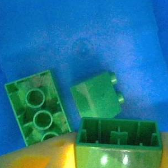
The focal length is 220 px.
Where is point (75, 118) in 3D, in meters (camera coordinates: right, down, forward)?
(-0.006, 0.027, 0.176)

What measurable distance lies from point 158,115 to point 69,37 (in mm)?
97

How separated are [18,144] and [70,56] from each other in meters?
0.07

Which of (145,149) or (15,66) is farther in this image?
(15,66)

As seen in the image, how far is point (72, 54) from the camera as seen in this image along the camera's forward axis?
6.88 inches

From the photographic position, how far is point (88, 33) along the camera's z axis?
173 millimetres

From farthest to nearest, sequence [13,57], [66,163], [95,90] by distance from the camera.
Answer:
[13,57], [95,90], [66,163]

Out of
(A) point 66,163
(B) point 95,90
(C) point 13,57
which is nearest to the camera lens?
(A) point 66,163

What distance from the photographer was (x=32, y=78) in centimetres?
16.6

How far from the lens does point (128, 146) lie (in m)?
0.08

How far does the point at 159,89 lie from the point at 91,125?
10.3cm

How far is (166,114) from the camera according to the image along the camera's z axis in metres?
0.18

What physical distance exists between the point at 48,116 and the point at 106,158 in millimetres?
90

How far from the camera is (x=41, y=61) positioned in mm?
176

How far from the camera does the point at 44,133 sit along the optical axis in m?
0.16

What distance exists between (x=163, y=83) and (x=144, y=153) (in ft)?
0.36

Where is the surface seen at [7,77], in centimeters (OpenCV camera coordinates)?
(-5.8, -0.5, 17.7)

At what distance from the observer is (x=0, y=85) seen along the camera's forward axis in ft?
0.55

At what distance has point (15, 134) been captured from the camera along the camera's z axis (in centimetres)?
16.9

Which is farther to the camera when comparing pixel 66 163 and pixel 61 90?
pixel 61 90

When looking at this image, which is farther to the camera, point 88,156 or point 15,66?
point 15,66

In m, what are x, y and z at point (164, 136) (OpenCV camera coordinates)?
(0.031, 0.020, 0.082)

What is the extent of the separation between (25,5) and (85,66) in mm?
66
